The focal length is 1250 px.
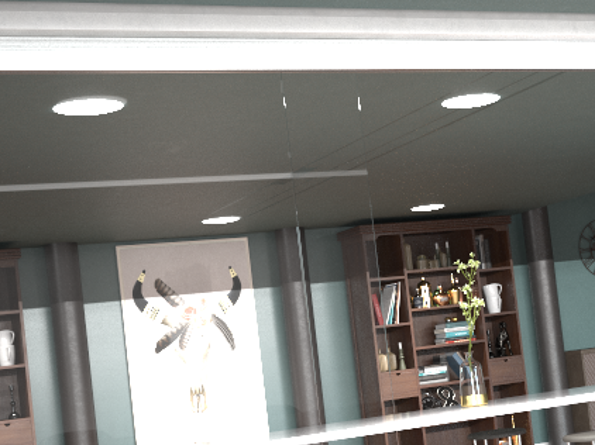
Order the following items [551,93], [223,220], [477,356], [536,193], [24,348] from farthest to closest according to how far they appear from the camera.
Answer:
[477,356]
[536,193]
[551,93]
[223,220]
[24,348]

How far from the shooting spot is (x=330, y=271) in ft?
12.2

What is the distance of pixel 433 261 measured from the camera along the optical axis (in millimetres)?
9882

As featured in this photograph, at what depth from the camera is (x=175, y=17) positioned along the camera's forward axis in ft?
11.7

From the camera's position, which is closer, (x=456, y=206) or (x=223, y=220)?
(x=223, y=220)

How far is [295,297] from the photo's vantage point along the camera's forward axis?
3.65 meters

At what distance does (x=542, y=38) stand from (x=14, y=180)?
5.58 ft

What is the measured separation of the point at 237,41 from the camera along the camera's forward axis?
3.68 m

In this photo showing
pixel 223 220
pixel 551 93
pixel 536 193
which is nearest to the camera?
pixel 223 220

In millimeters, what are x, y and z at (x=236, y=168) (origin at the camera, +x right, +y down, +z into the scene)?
(-171, -154, 3645)

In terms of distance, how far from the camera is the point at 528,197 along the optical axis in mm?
9330

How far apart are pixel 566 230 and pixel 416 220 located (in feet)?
5.01

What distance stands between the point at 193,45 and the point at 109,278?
2.31ft

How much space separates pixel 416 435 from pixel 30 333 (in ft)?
21.6

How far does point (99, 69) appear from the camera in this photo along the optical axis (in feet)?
11.6

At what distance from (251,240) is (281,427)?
1.78 feet

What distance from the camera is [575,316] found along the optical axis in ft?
35.2

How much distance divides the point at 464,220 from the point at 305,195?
20.7 ft

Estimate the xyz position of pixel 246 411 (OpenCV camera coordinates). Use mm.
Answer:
(-144, 535, 3555)

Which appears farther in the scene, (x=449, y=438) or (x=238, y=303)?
(x=449, y=438)

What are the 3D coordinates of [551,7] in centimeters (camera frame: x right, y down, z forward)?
(79, -67, 389)

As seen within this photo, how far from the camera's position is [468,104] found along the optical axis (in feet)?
17.4

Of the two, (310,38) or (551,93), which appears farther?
(551,93)
